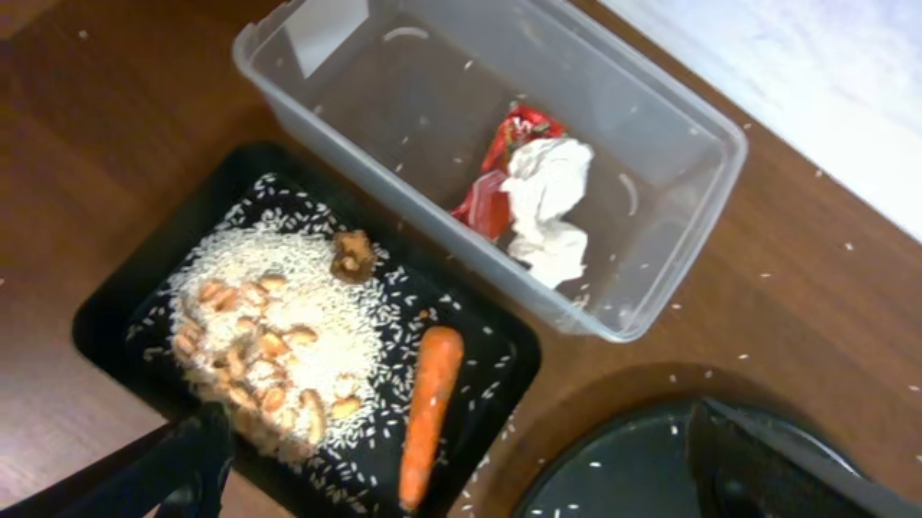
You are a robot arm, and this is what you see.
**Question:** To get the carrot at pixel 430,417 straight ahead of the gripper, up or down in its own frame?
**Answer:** down

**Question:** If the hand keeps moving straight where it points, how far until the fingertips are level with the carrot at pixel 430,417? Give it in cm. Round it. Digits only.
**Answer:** 17

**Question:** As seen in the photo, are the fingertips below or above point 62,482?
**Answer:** above

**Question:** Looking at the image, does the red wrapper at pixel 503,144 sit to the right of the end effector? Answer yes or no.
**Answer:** yes

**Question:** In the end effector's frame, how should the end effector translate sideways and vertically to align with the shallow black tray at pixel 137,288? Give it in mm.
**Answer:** 233 left, 93 down

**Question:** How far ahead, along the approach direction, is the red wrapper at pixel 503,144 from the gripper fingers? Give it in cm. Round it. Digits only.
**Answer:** 33

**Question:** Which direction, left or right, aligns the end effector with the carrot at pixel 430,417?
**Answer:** left

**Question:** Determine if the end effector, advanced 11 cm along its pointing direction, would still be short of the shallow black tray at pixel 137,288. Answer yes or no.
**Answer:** yes

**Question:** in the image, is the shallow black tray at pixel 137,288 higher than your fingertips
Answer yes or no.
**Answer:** yes

